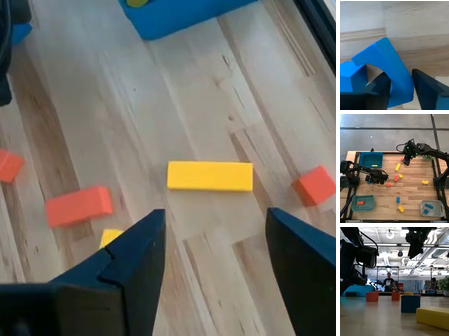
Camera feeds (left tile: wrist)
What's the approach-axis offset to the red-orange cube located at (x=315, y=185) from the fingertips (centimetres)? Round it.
The along-axis distance from the fingertips to the red-orange cube located at (x=315, y=185) works out to 18 cm.

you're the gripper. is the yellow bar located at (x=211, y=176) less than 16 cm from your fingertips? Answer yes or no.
no

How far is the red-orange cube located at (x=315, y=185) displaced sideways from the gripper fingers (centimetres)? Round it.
Laterally, the red-orange cube located at (x=315, y=185) lies away from the gripper tips by 11 cm right.

